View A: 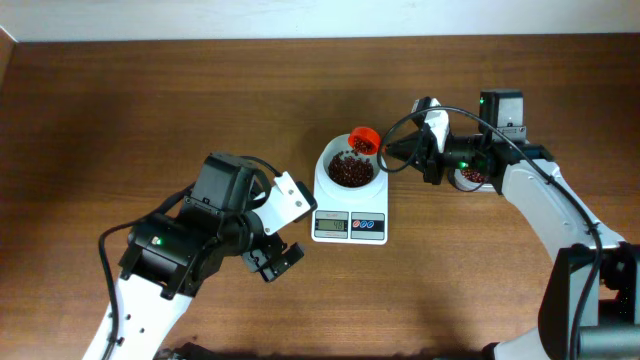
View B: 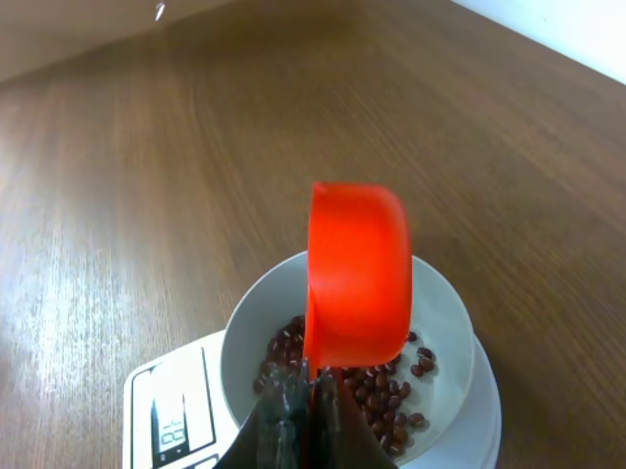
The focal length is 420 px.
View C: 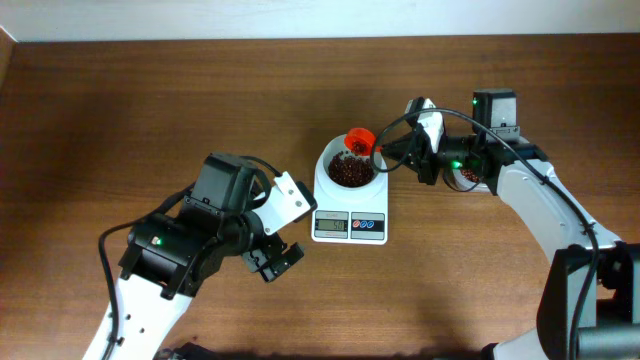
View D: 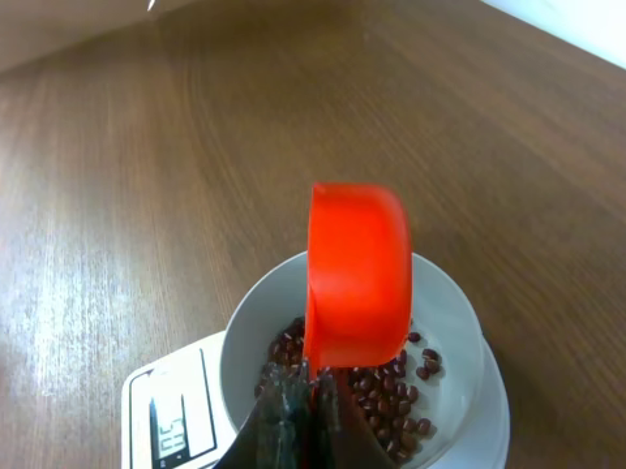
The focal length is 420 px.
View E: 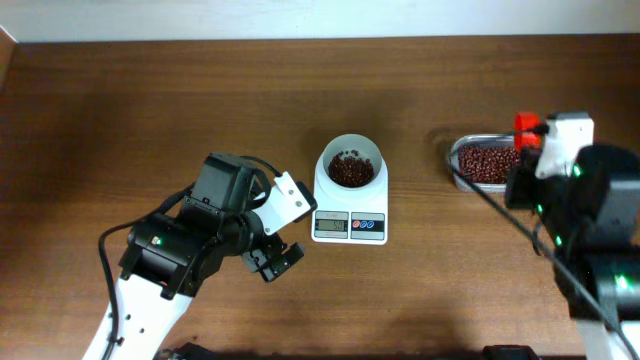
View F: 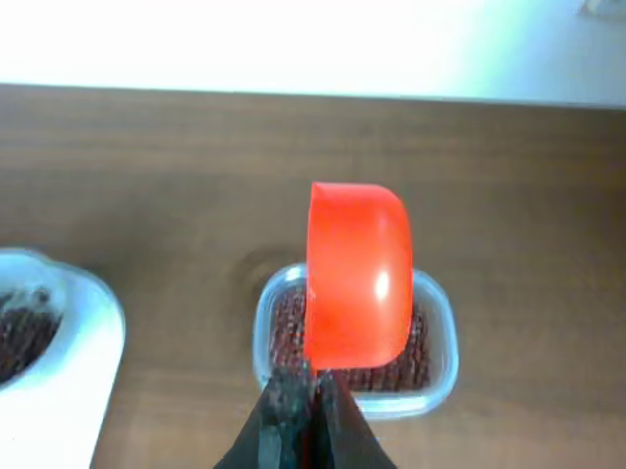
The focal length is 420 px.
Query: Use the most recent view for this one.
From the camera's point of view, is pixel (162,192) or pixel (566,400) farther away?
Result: pixel (162,192)
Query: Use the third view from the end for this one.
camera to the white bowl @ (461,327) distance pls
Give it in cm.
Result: 20.0 cm
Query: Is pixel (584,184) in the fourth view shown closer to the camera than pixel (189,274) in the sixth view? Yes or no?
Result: yes
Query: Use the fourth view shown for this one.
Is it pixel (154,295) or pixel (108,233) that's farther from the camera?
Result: pixel (108,233)
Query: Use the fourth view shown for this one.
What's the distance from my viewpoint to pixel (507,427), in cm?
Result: 21.3 cm
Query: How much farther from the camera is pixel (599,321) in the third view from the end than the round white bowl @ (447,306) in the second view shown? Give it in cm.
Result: 5.5 cm
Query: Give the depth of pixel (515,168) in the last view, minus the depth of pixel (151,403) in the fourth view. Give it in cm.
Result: 27.2 cm
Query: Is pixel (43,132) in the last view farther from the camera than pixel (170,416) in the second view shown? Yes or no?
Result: yes
